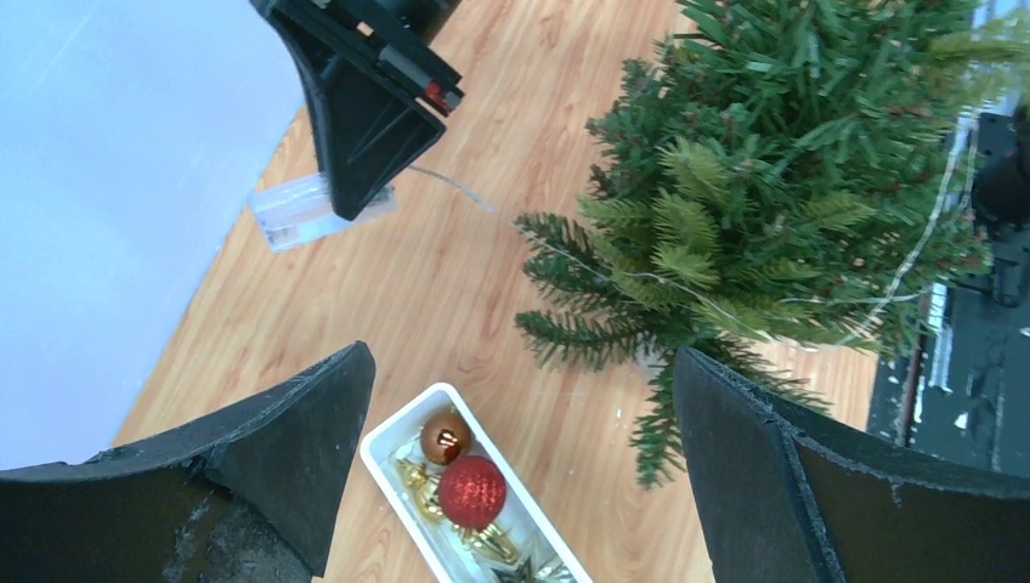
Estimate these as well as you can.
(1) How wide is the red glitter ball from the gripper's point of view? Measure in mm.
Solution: 54
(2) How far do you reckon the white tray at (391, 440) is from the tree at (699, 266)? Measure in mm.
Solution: 364
